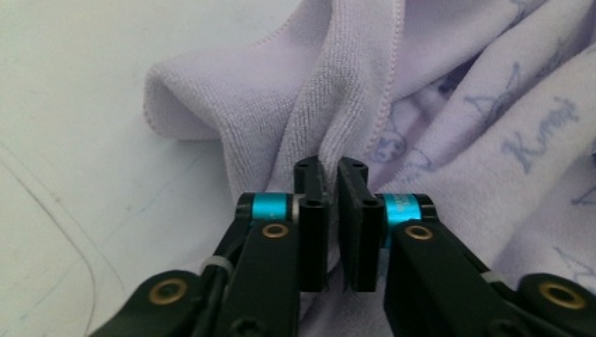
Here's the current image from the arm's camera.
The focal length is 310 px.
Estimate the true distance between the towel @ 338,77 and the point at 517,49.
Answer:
~0.073 meters
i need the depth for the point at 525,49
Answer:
~0.110 meters
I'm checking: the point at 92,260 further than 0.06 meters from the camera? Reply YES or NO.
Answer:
YES
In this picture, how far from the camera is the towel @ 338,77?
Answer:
~0.092 meters
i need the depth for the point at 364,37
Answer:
~0.095 meters
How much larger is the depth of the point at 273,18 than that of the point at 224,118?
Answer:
~0.086 meters
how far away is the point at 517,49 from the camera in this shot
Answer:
~0.111 meters
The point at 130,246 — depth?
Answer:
~0.120 meters
